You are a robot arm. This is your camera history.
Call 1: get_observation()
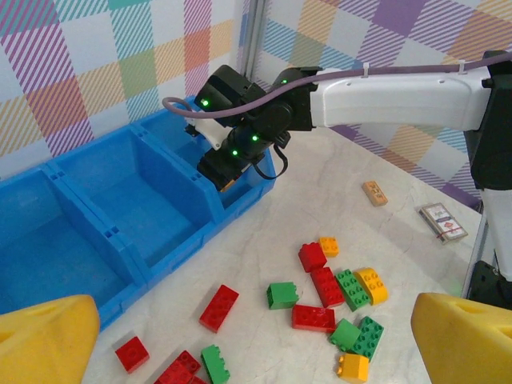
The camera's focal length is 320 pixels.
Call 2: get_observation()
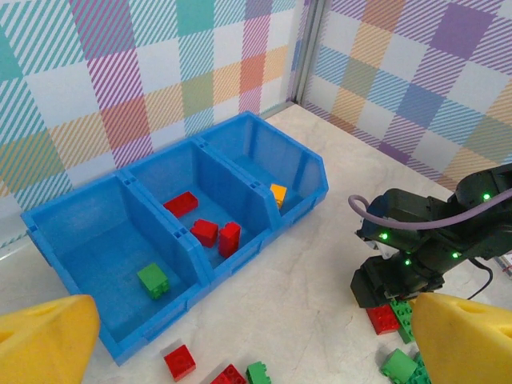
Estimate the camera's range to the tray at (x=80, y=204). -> 19.2 in
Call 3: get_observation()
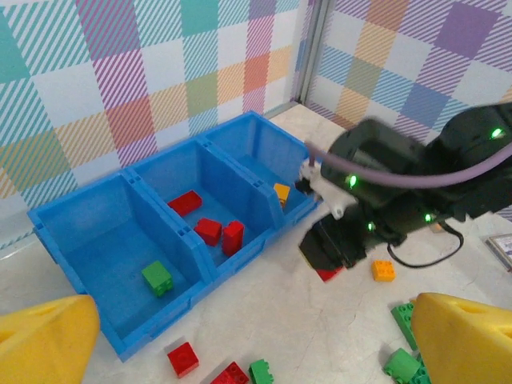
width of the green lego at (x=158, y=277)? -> 1.4 in
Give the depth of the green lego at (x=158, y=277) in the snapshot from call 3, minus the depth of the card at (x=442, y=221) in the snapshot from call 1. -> -7.1 in
